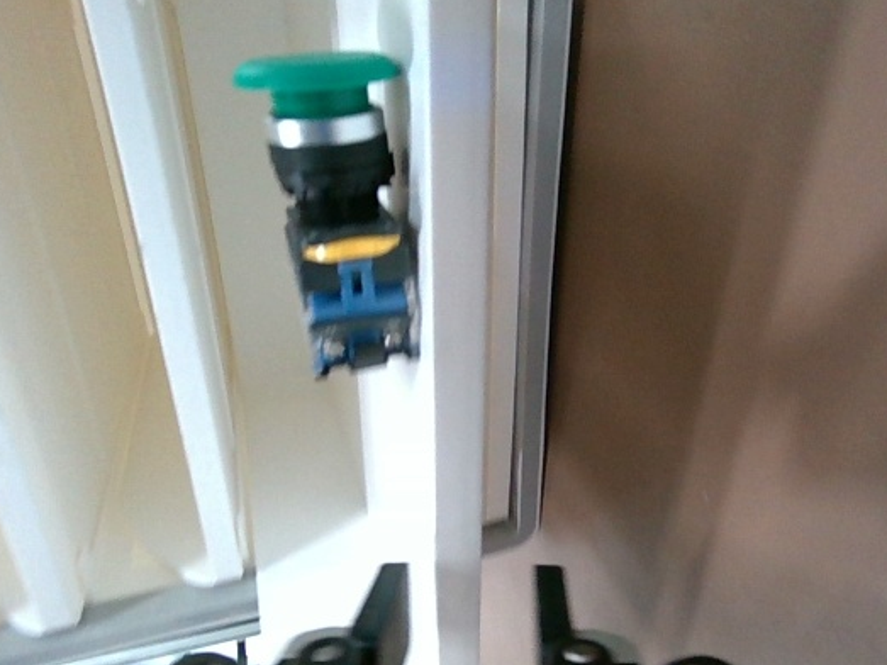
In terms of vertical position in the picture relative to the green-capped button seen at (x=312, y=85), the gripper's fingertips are further down.
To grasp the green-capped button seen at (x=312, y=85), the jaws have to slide left.
